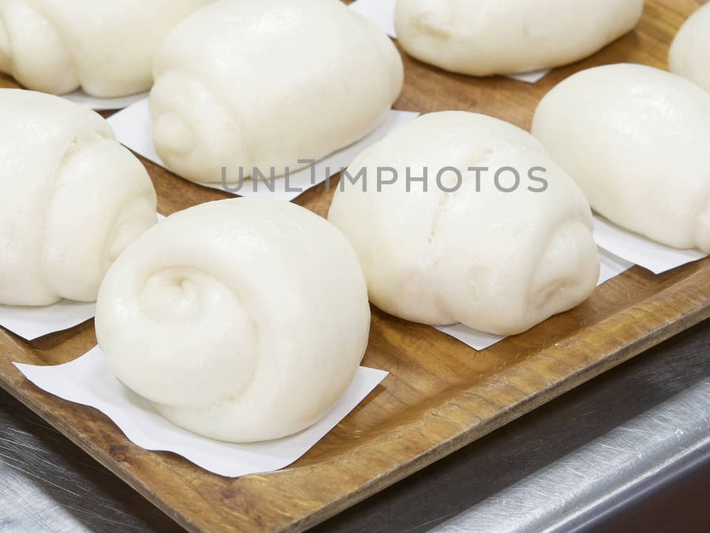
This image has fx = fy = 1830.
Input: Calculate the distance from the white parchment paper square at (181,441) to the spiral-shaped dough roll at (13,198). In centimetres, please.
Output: 8.6 centimetres
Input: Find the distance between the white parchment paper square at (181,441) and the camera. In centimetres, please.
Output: 46.8 centimetres
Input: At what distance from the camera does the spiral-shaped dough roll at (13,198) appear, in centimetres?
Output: 50.2 centimetres
